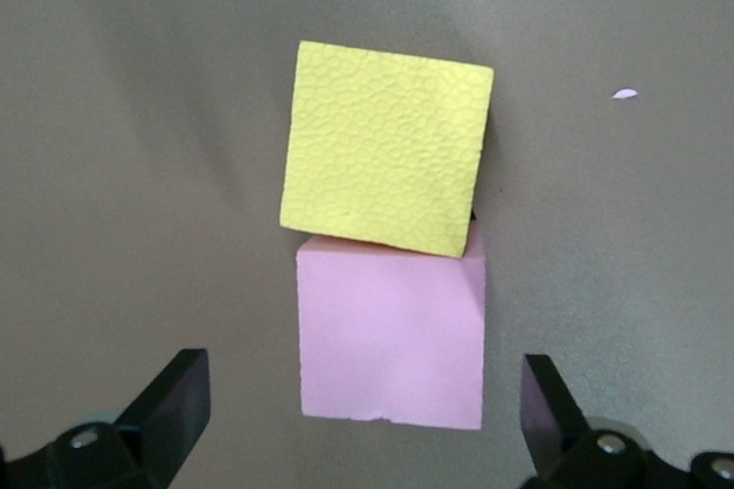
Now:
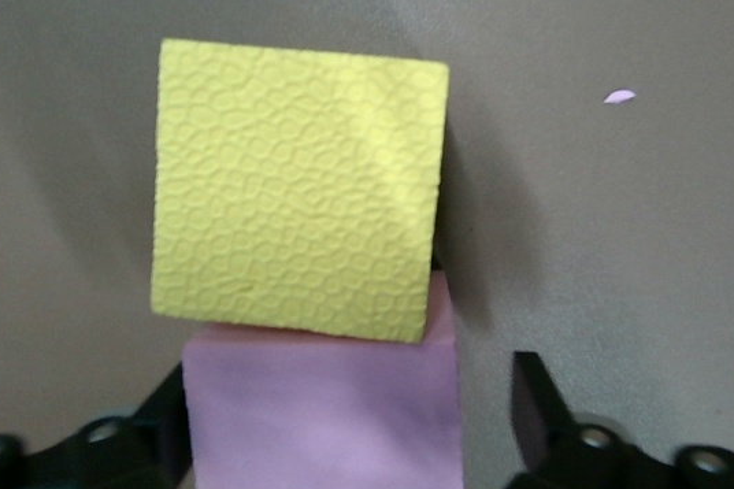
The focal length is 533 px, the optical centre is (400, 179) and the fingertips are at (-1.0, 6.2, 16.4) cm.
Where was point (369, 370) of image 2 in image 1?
[424, 276]
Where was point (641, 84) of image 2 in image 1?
[642, 85]
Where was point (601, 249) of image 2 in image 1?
[602, 212]
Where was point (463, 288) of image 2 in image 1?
[492, 234]
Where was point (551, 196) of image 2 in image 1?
[565, 168]
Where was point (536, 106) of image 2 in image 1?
[558, 97]
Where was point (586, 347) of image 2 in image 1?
[584, 287]
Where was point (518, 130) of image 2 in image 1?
[543, 116]
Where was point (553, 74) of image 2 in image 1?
[574, 73]
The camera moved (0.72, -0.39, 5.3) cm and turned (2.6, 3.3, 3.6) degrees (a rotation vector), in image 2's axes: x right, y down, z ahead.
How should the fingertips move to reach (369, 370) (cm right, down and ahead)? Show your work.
In image 1: (424, 276)
Lens distortion: small
Corrected for the turn = (424, 276) rotated by (-2.6, -3.3, -3.6) degrees = (400, 300)
Disparity in y = 300 − 370 = -70 px
Pixels from centre = 300 − 179 = 121 px
Depth = (focal length × move down − pixels from centre × move ahead) / disparity = (533 × (-0.39) − 121 × 5.3) / (-70) = (-207.87 − 641.3) / (-70) = -849.17 / (-70) = 12.1 cm
Right of the camera = (x − centre x) × depth / focal length = (369 − 400) × 12.1 / 533 = -0.7 cm
Down from the camera = (y − centre y) × depth / focal length = (370 − 179) × 12.1 / 533 = 4.3 cm
From the fingertips = (right, down, depth) − fingertips = (-0.7, 4.3, 12.1) − (-1.0, 6.2, 16.4) = (0.3, -1.9, -4.3) cm
Between the fingers? no
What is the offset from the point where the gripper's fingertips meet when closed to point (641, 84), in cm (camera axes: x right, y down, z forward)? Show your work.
In image 1: (642, 85)
Lens distortion: small
Corrected for the turn = (642, 85) rotated by (-2.6, -3.3, -3.6) degrees = (599, 98)
Disparity in x = 599 − 641 = -42 px
Pixels from centre = 599 − 400 = 199 px
Depth = (focal length × move right − pixels from centre × move ahead) / disparity = (533 × 0.72 − 199 × 5.3) / (-42) = (383.76 − 1054.7) / (-42) = -670.94 / (-42) = 16.0 cm
Right of the camera = (x − centre x) × depth / focal length = (641 − 400) × 16.0 / 533 = 7.2 cm
Down from the camera = (y − centre y) × depth / focal length = (84 − 179) × 16.0 / 533 = -2.9 cm
From the fingertips = (right, down, depth) − fingertips = (7.2, -2.9, 16.0) − (-1.0, 6.2, 16.4) = (8.2, -9.1, -0.4) cm
Between the fingers? no
